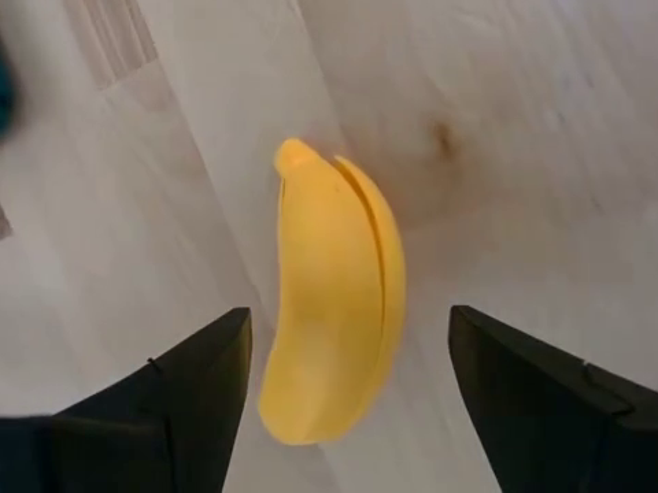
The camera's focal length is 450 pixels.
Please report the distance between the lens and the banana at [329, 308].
Roughly 12.3 cm from the viewpoint.
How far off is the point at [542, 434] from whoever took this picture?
7.2 cm.
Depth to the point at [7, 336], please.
Around 19.5 cm.
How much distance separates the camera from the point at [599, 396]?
About 6.4 cm.
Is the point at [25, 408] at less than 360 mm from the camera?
yes
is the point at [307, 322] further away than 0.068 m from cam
yes
